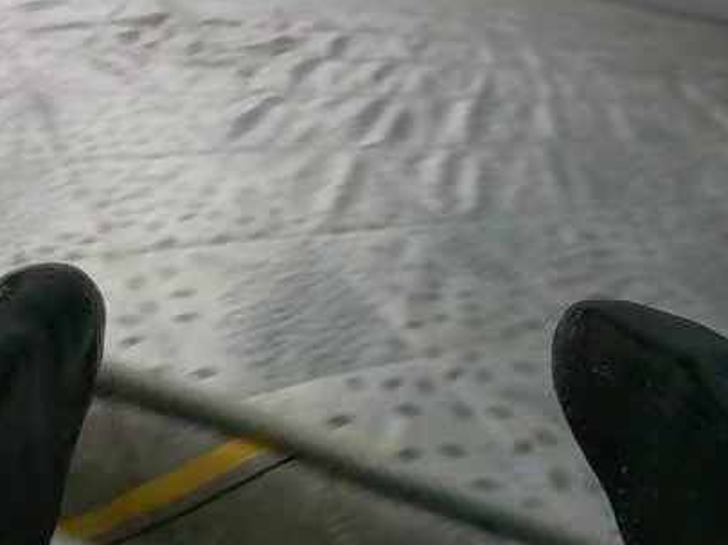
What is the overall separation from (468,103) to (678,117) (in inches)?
9.55

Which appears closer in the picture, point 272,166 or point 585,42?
point 272,166

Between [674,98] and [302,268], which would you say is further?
[674,98]

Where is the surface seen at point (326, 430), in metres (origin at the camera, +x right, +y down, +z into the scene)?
(-0.014, 0.055, 0.254)

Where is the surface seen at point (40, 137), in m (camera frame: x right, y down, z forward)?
(-0.182, -0.076, 0.392)

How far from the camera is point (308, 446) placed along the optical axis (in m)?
0.248

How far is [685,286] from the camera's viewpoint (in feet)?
1.384

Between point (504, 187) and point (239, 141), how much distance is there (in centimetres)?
17.3

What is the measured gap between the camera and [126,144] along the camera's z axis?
410 mm

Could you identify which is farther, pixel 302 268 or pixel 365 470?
pixel 302 268

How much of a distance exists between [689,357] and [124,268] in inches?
10.44

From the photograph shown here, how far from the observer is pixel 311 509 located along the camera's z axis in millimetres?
245

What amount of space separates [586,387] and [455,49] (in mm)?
731

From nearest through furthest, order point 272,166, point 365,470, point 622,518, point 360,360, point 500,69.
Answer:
point 622,518
point 365,470
point 360,360
point 272,166
point 500,69

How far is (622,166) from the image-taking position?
0.578 metres

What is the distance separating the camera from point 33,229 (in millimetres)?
315

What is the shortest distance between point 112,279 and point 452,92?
1.383 feet

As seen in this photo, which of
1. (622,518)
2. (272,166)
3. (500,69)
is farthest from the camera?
(500,69)

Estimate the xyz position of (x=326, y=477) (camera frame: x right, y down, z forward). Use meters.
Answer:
(-0.013, 0.069, 0.246)

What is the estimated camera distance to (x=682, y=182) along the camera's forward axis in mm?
577

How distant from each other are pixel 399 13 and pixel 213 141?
50.9 cm

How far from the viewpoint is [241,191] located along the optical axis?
0.392m

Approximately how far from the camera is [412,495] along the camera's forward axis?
0.806 feet
